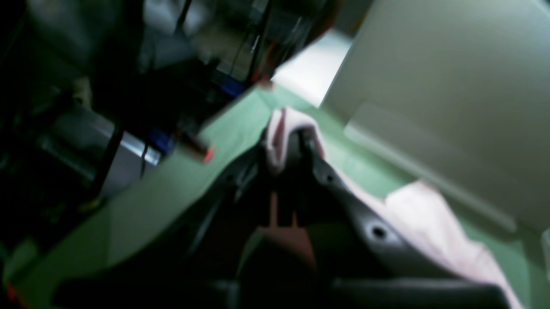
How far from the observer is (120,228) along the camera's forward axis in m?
0.34

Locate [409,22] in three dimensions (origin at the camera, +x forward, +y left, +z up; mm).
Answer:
(548, -308, 320)

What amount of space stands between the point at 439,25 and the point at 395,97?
18.7 cm

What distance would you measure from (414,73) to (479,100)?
16.3 cm

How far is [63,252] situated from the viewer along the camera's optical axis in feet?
1.00

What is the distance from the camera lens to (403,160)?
67.6 cm

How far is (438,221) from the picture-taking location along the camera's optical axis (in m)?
0.53

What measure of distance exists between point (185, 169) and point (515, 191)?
0.85 meters

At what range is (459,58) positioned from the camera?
54.0cm

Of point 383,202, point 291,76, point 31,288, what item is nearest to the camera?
point 31,288

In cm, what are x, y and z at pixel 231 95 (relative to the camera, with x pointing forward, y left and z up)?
(78.5, 16.2, 20.5)

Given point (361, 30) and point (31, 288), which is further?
point (361, 30)

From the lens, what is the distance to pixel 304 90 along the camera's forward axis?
78.4 cm

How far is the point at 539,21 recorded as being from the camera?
44.7cm

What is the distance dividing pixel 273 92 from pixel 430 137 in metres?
0.48

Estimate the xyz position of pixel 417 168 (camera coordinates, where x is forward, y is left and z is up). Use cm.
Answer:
(66.8, -39.6, -3.4)

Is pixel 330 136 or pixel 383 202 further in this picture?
pixel 330 136

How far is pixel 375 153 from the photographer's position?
659 millimetres

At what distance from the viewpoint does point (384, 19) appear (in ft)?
1.86

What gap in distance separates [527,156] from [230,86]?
33.30 inches

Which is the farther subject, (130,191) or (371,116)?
(371,116)

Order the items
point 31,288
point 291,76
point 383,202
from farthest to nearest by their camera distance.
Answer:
point 291,76 > point 383,202 > point 31,288

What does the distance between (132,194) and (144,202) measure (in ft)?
0.09
